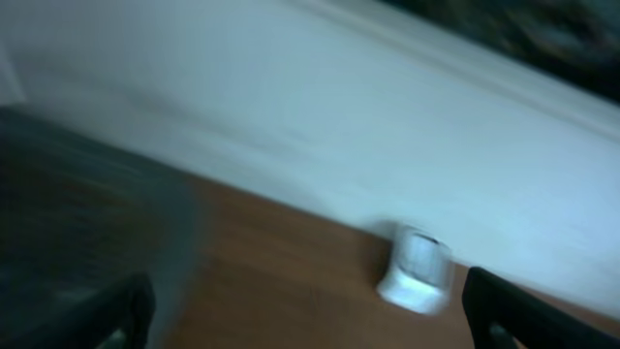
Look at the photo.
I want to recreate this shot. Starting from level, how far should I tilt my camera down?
44°
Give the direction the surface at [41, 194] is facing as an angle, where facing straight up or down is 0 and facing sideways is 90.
1°
